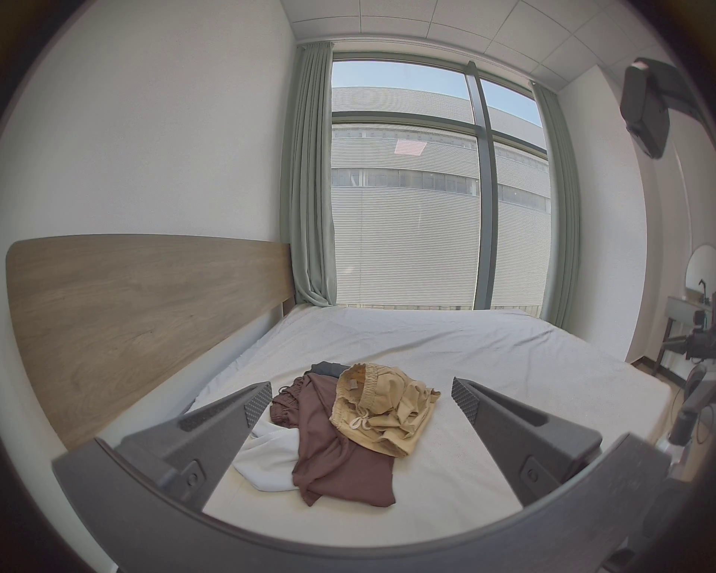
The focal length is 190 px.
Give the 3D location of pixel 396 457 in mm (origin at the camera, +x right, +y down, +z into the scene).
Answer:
(89, 389, 344)

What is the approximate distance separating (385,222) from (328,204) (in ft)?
1.570

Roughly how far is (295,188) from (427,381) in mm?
1403

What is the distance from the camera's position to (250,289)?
0.864m

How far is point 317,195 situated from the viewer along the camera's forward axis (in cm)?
130.3

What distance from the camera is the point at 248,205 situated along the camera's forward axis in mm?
892

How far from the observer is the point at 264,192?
105.1 cm

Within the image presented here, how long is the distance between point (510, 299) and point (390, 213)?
1352 millimetres

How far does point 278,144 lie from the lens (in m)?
1.153

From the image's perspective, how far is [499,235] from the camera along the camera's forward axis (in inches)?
55.60

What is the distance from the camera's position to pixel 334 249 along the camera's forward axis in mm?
1468

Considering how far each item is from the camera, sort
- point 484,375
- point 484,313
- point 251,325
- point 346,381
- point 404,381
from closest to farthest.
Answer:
point 404,381
point 346,381
point 484,375
point 251,325
point 484,313

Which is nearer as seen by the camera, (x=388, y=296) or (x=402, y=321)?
(x=402, y=321)

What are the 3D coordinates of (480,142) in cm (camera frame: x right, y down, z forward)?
(114.1, -133.8, 134.1)

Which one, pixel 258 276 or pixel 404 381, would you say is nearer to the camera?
pixel 404 381

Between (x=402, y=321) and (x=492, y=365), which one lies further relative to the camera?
(x=402, y=321)

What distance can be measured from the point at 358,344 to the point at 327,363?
0.889 ft

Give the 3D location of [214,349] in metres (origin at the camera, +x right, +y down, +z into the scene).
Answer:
(-0.563, 0.249, 0.632)

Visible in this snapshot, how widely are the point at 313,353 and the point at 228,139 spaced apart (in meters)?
1.047

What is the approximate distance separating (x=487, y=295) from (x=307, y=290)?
1492 mm

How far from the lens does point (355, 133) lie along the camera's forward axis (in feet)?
4.592

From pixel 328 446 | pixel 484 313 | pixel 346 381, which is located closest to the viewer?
pixel 328 446

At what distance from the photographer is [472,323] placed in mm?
1159
